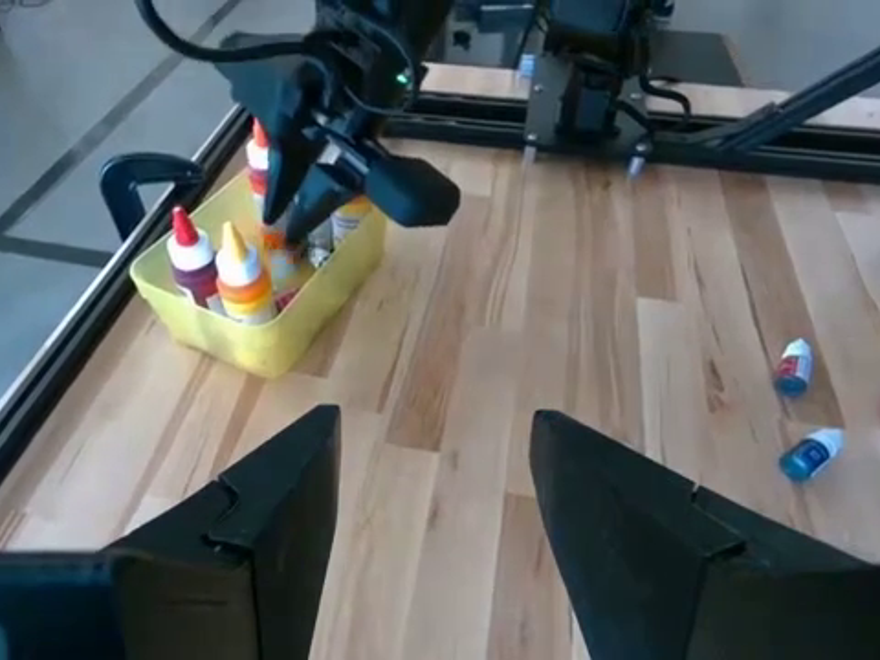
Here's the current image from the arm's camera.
With 10cm more along my pointing direction, would I still be short of the tray near (x=224, y=332)? Answer in JSON.
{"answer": true}
Which way is the tray near (x=224, y=332) from the fingertips, left or right, and how far? Report lengths in cm. Answer in JSON. Use signs: + is right.
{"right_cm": -12.6}
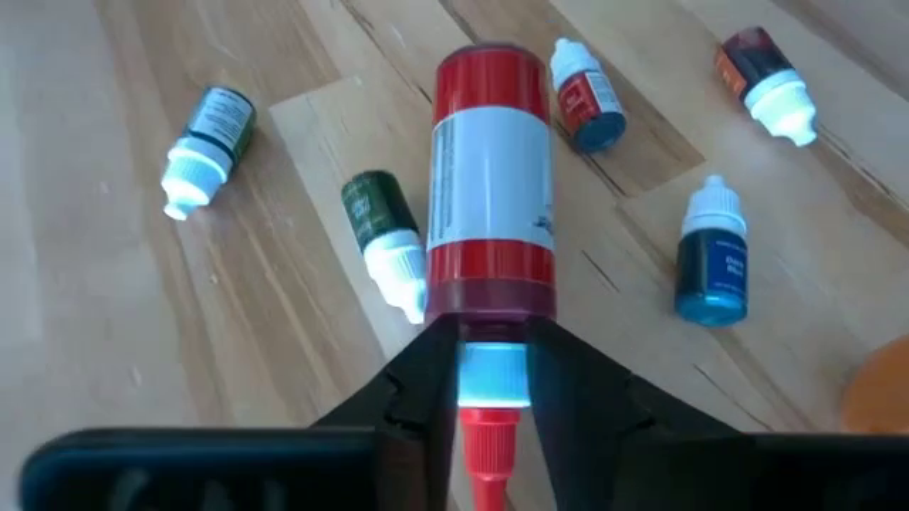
With 3cm more along my pointing direction, would I still be short of the red food coloring bottle near (x=492, y=185)? Answer in JSON.
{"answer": false}
Which way is the red nozzle near (x=487, y=447) from the fingertips, left or right, and how far? Report lengths in cm. Answer in JSON. Count right as positive.
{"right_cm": -0.3}
